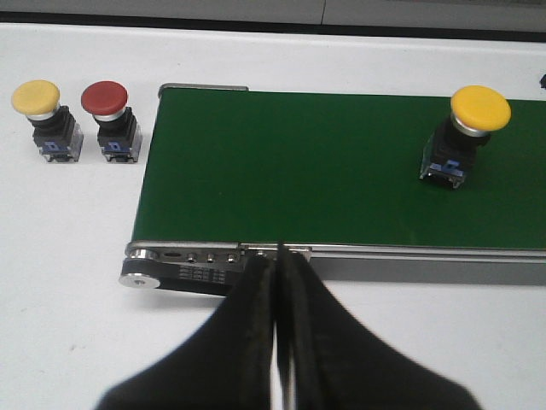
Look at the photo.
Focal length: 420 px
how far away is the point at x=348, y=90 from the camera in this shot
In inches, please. 19.0 in.
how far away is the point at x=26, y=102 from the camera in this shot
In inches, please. 13.9 in.
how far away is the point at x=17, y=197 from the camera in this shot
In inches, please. 15.3 in.
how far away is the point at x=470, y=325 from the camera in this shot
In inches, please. 13.7 in.
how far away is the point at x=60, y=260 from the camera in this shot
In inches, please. 14.1 in.
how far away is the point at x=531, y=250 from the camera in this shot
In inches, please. 12.1 in.
